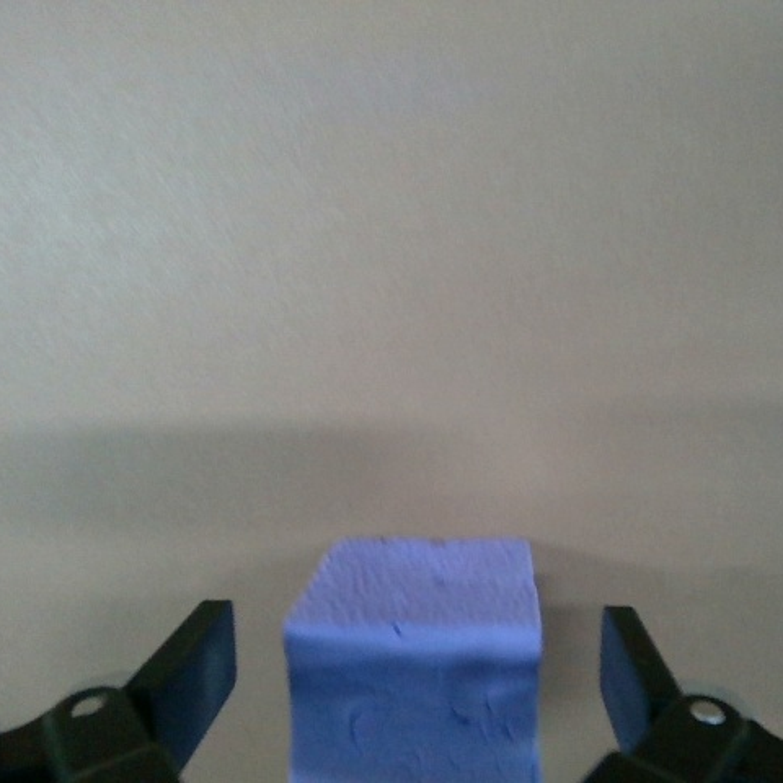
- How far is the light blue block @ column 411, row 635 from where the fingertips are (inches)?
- 1.6 in
